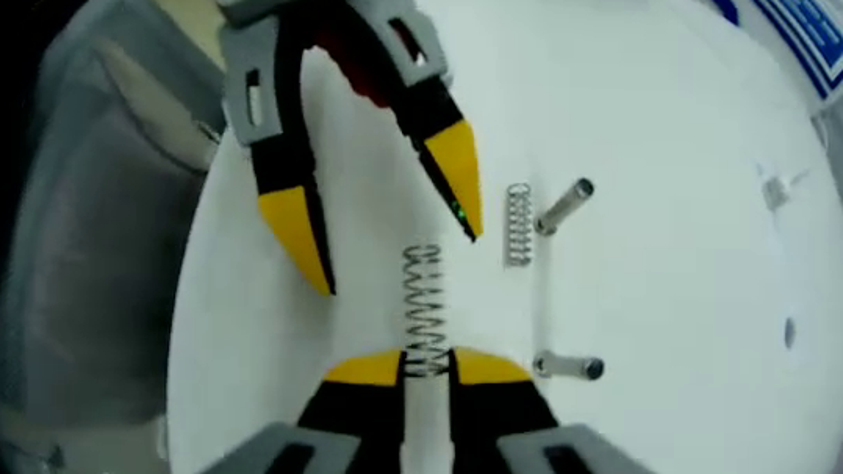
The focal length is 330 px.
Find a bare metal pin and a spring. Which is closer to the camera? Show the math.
Bare metal pin: pixel (582, 190), depth ≈ 15.6 cm
Spring: pixel (520, 238), depth ≈ 20.2 cm
Compare the depths: 15.6 < 20.2
Closer to the camera: bare metal pin
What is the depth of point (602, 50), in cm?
30.6
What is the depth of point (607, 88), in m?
0.278
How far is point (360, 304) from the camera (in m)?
0.180
